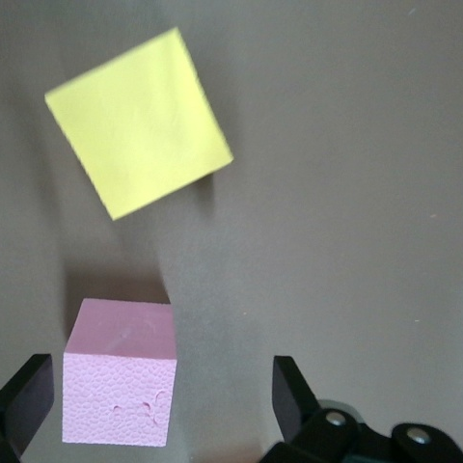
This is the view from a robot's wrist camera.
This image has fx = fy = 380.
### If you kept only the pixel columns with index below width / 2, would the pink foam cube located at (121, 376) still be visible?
yes

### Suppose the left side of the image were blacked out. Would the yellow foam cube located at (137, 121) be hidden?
yes

